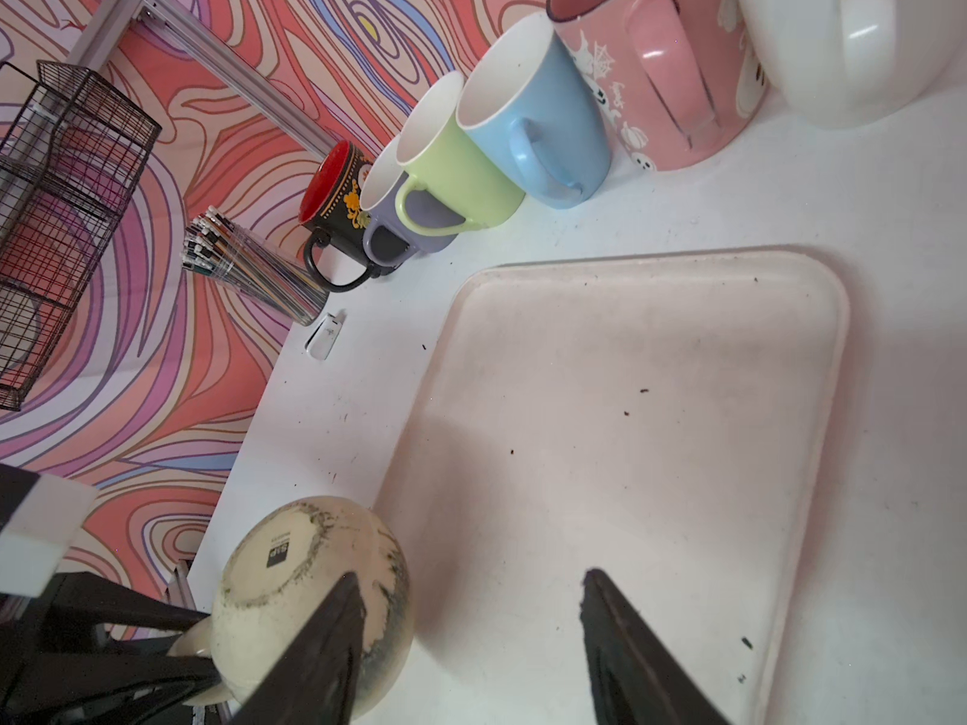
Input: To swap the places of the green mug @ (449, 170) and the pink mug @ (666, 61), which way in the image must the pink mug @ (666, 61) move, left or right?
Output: left
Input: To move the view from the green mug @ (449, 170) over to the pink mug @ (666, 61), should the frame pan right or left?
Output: right
